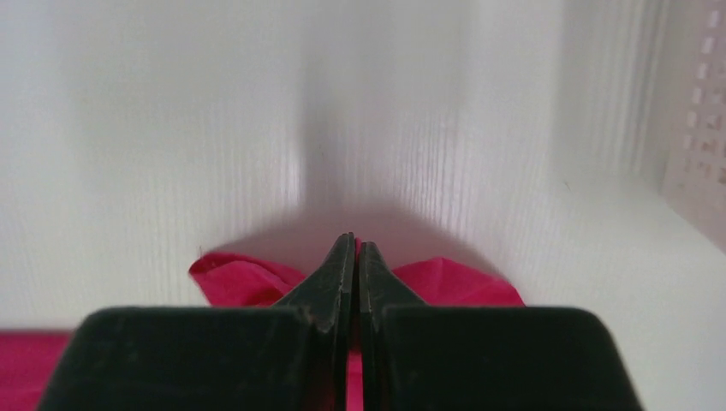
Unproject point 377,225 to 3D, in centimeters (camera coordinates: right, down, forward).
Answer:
(0.6, 1.0, 19.6)

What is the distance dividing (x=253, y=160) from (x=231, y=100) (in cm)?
3.0

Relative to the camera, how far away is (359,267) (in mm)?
109

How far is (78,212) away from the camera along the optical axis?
0.615ft

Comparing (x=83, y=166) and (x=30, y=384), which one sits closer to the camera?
(x=83, y=166)

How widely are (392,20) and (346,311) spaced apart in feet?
0.47

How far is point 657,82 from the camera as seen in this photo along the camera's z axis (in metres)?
0.18

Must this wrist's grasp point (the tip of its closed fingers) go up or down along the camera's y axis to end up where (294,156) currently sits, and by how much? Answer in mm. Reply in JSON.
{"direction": "up", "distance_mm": 42}

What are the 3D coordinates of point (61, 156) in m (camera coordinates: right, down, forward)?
(-0.149, -0.025, 0.179)

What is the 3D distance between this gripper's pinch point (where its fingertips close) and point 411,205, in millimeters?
56

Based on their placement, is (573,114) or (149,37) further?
(573,114)

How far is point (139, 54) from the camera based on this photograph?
16.8 cm

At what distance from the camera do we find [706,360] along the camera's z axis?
23.8cm

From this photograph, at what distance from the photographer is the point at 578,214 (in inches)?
8.00

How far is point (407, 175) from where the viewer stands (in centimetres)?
19.1

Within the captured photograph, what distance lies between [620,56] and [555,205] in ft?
0.26

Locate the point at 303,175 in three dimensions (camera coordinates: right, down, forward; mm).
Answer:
(-31, -16, 188)

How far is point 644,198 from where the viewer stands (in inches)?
7.99

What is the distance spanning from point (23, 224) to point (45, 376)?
91 mm

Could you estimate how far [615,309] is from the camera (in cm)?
22.2

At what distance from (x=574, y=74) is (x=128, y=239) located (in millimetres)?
242

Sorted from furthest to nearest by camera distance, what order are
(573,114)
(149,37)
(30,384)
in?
1. (30,384)
2. (573,114)
3. (149,37)

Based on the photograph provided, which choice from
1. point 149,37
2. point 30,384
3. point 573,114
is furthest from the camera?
point 30,384

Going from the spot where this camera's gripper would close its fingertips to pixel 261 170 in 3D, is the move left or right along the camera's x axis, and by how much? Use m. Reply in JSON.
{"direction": "left", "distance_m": 0.049}

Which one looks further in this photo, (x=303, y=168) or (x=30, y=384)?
(x=30, y=384)

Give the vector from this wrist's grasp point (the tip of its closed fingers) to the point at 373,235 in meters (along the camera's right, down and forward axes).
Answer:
(0.008, -0.002, 0.047)

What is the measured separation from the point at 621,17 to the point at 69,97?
265 millimetres
